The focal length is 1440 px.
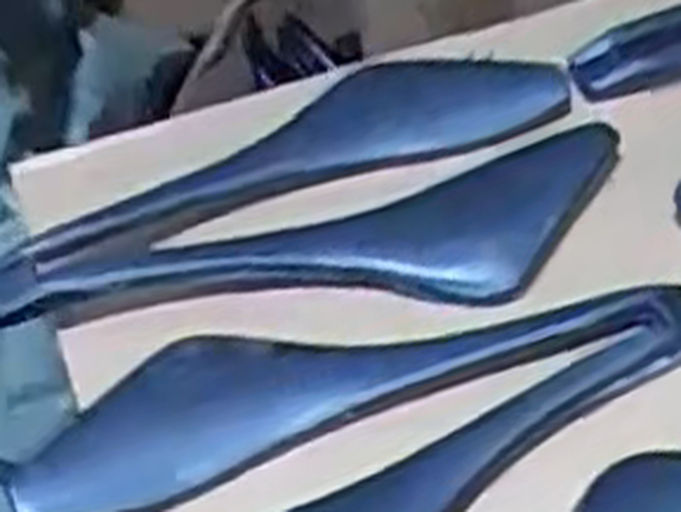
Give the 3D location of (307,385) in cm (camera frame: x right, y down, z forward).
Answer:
(-1.0, 4.2, 46.9)

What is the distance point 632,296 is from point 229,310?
13.8cm

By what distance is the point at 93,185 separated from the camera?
1.810ft

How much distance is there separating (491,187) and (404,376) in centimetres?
8.5

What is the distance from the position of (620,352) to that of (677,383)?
21mm

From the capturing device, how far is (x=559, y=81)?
52.6cm

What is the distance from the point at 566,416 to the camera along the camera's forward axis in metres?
0.446

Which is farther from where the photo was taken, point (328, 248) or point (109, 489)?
point (328, 248)

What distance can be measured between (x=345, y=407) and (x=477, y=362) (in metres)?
0.045

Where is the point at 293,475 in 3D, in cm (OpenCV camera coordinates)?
(-1.4, 6.8, 45.0)

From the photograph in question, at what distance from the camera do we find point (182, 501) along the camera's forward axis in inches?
17.76

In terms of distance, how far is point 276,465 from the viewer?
1.488ft

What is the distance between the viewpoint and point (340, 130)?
0.532m

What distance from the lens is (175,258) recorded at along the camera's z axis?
1.636ft

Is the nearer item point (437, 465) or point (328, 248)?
point (437, 465)

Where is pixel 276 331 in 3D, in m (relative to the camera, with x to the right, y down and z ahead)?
(-0.021, 0.025, 0.487)

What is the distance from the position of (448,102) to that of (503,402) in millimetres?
128

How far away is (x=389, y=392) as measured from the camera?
1.520 ft

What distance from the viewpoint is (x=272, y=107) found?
0.549 m

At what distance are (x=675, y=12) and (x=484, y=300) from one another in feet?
0.460
